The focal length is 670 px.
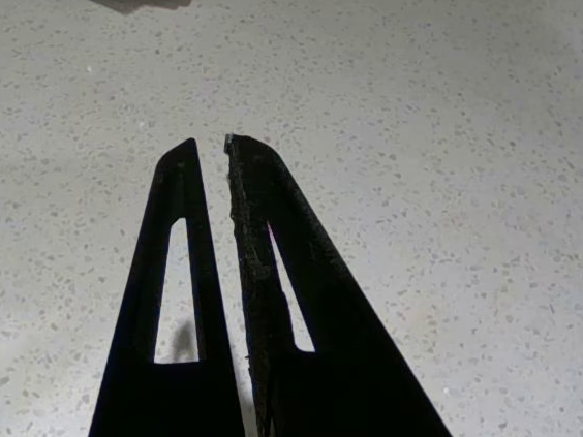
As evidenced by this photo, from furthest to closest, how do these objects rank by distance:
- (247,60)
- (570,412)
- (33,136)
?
1. (247,60)
2. (33,136)
3. (570,412)

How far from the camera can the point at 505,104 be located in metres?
0.407

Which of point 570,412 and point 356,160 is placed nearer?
point 570,412

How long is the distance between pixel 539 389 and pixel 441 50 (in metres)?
0.204

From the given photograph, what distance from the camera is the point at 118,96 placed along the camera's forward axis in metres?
0.374

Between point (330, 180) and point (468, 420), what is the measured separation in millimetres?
132

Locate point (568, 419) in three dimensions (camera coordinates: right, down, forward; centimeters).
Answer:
(11.6, 8.6, 31.9)

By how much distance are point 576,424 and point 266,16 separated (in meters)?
0.275

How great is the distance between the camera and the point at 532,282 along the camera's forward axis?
0.351 meters

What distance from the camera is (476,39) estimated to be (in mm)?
430

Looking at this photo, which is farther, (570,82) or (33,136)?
(570,82)

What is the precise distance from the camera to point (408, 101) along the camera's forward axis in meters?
0.399

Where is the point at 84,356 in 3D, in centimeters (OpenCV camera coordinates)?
(-9.6, 6.4, 29.8)

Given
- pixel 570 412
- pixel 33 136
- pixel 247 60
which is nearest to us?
pixel 570 412

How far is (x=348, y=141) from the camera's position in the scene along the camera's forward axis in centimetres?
37.9

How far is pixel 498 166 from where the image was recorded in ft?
1.259

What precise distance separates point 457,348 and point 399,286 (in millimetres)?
37

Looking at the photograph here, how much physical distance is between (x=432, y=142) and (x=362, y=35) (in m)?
0.085

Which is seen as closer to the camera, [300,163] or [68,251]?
[68,251]

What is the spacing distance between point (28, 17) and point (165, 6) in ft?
0.290

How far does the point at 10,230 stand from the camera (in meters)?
0.323

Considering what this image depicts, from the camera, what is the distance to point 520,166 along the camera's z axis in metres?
0.386

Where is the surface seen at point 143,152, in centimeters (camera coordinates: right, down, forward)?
(-8.2, -3.6, 35.7)
